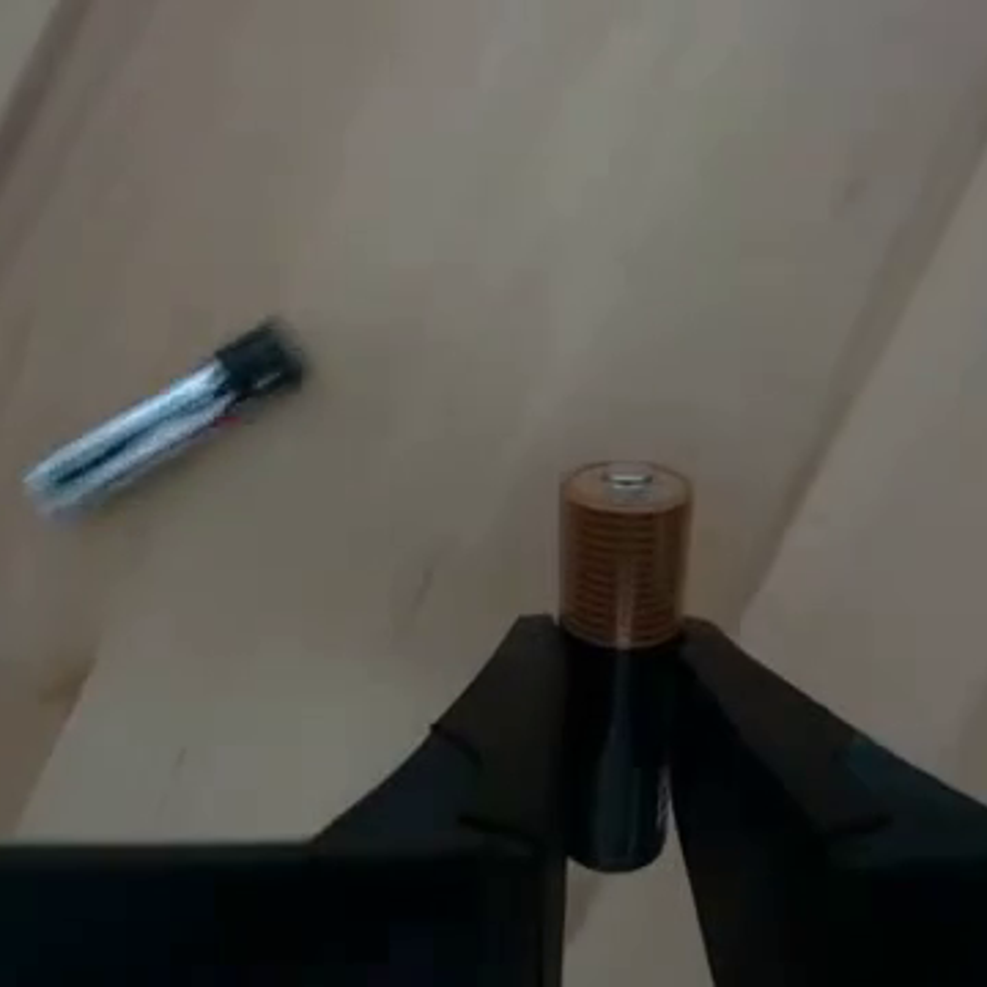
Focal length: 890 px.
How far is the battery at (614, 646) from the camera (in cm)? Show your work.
Real size ~ 4.4 cm
Edges: (598, 870), (628, 466)
Size in the image = sqrt((628 - 598)**2 + (870 - 466)**2) = 405 px
Distance = focal length * real size / size in the image = 890 * 4.4 / 405 = 9.7 cm
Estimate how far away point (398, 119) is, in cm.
13.7
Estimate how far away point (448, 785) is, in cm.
6.5
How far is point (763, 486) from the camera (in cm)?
15.0
